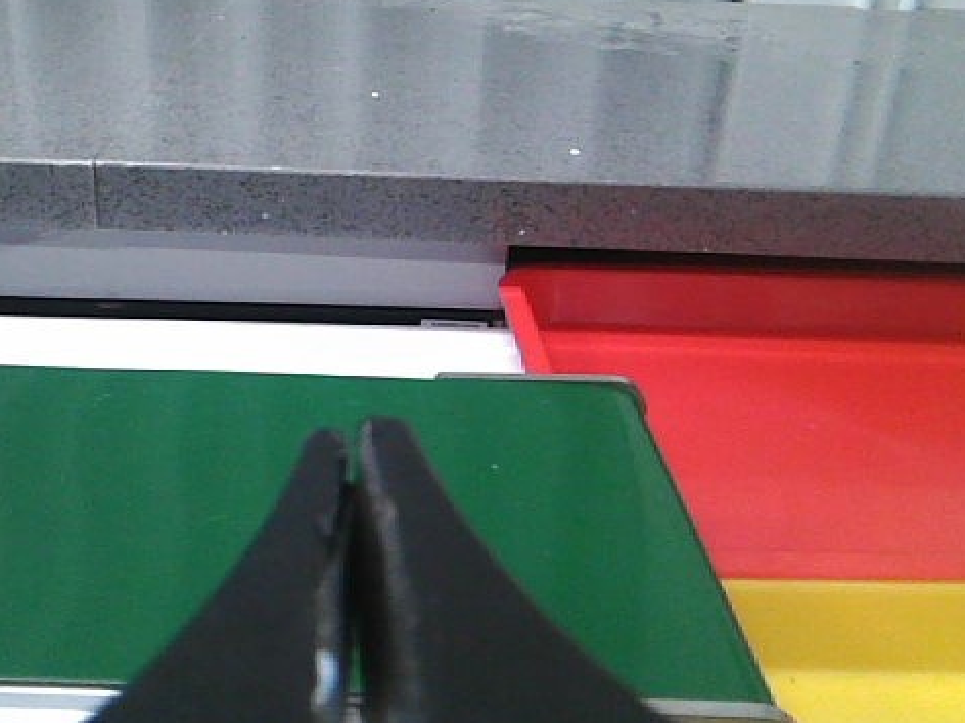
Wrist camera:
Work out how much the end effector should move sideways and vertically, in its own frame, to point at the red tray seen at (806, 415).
right by 21.5 cm, down by 18.6 cm
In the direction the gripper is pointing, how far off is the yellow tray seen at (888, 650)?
17.3 cm
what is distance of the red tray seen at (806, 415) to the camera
48.9 cm
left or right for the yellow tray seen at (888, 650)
right
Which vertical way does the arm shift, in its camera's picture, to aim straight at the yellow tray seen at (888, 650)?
down
